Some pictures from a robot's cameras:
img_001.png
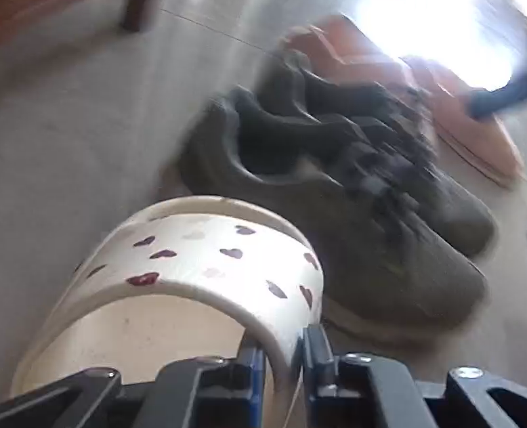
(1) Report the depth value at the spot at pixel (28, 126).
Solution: The spot at pixel (28, 126) sits 0.394 m from the camera.
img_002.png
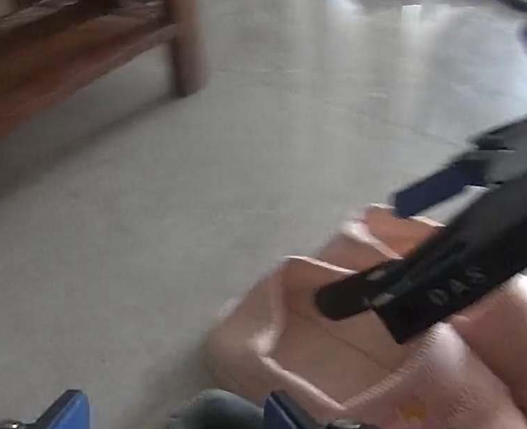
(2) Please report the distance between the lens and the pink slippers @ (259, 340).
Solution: Along the camera's viewing axis, the pink slippers @ (259, 340) are 0.305 m out.
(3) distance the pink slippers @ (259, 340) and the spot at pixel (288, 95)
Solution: As the crow flies, the pink slippers @ (259, 340) to the spot at pixel (288, 95) is 0.381 m.
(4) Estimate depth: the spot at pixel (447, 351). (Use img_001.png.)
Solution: In camera coordinates, the spot at pixel (447, 351) has a depth of 0.358 m.
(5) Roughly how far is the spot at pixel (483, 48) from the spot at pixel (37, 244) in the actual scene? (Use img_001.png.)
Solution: Between the spot at pixel (483, 48) and the spot at pixel (37, 244), the distance is 1.029 m.
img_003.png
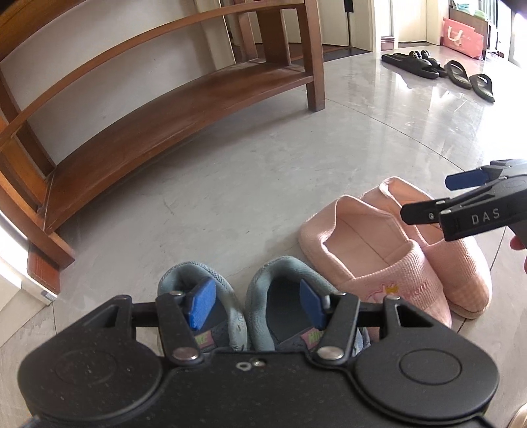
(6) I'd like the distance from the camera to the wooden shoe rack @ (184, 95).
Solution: The distance between the lens and the wooden shoe rack @ (184, 95) is 0.504 m.
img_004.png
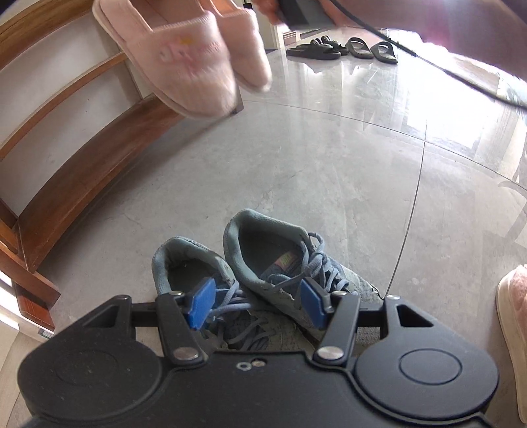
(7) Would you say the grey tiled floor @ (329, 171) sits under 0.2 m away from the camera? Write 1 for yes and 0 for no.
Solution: 0
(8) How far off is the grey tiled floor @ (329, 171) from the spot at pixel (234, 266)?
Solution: The estimated distance from the grey tiled floor @ (329, 171) to the spot at pixel (234, 266) is 0.268 m.
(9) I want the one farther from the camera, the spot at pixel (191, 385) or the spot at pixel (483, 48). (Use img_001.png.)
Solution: Depth comparison of the spot at pixel (191, 385) and the spot at pixel (483, 48): the farther is the spot at pixel (483, 48).
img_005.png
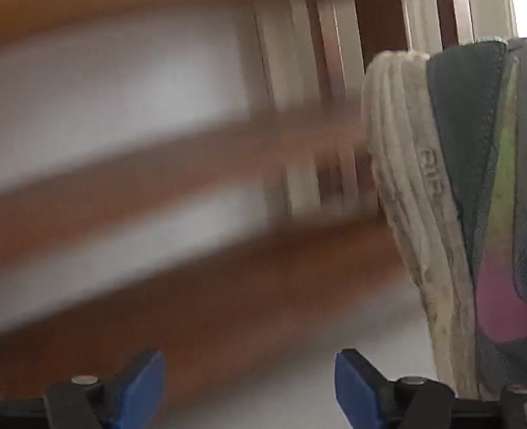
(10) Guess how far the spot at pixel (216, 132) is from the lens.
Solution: In this image, the depth of the spot at pixel (216, 132) is roughly 0.632 m.
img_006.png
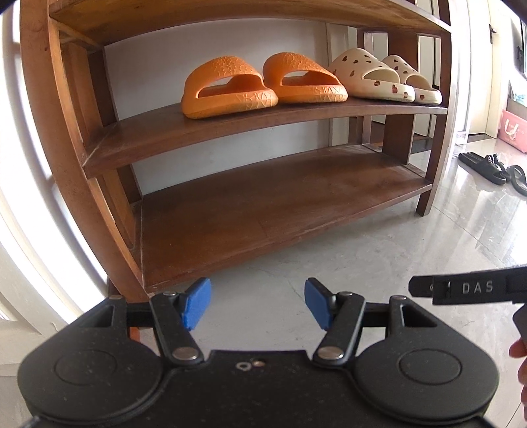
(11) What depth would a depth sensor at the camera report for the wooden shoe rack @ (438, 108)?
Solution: As far as I can tell, the wooden shoe rack @ (438, 108) is 0.351 m from the camera.
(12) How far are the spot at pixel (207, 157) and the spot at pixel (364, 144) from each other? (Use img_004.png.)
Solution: The spot at pixel (207, 157) and the spot at pixel (364, 144) are 0.343 m apart.
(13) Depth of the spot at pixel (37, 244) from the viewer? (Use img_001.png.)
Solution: The distance between the lens and the spot at pixel (37, 244) is 0.316 m.
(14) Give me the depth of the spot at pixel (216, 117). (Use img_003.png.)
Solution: The estimated depth of the spot at pixel (216, 117) from the camera is 0.414 m.
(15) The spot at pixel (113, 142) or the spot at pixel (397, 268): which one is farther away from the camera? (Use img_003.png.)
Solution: Of the spot at pixel (113, 142) and the spot at pixel (397, 268), the more remote from the camera is the spot at pixel (113, 142).
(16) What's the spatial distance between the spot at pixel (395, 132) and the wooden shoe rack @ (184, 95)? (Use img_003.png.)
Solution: A straight line from the spot at pixel (395, 132) to the wooden shoe rack @ (184, 95) would be 0.485 m long.
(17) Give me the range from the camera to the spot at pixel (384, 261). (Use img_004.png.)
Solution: Seen from the camera, the spot at pixel (384, 261) lies at a depth of 0.312 m.
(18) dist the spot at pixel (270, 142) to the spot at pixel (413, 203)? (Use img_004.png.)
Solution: The Euclidean distance from the spot at pixel (270, 142) to the spot at pixel (413, 203) measures 0.320 m.
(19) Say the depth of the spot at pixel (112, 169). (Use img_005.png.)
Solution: The camera sees the spot at pixel (112, 169) at a depth of 0.518 m.
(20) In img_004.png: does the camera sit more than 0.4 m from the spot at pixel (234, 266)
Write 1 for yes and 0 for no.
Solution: 0
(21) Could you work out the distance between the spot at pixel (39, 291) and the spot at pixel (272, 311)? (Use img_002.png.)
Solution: The spot at pixel (39, 291) and the spot at pixel (272, 311) sit about 0.203 m from each other.
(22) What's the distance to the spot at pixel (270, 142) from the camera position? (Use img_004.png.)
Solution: The camera is separated from the spot at pixel (270, 142) by 0.520 m.
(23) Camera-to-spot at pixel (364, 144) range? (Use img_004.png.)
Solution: The z-distance from the camera to the spot at pixel (364, 144) is 0.468 m.
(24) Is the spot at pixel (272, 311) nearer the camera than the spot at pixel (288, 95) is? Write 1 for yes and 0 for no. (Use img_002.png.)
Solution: 1
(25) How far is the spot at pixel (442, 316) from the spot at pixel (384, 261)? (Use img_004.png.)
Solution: The vector from the spot at pixel (442, 316) to the spot at pixel (384, 261) has a length of 0.118 m.
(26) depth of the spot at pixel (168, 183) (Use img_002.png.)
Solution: Looking through the camera, the spot at pixel (168, 183) is about 0.496 m away.
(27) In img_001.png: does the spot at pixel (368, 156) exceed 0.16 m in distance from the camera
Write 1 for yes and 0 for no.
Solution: 1
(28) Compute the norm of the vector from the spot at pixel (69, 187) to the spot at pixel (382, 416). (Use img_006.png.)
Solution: Measured point to point, the spot at pixel (69, 187) and the spot at pixel (382, 416) are 0.288 m apart.
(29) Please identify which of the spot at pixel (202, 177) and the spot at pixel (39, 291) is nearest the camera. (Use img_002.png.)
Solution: Looking at the spot at pixel (202, 177) and the spot at pixel (39, 291), what sits nearer the lens is the spot at pixel (39, 291).
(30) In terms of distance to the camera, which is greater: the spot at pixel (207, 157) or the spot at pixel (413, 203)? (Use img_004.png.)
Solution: Given the spot at pixel (207, 157) and the spot at pixel (413, 203), the farther one from the lens is the spot at pixel (207, 157).
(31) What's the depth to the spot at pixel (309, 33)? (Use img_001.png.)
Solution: The distance between the camera and the spot at pixel (309, 33) comes out to 0.550 m.
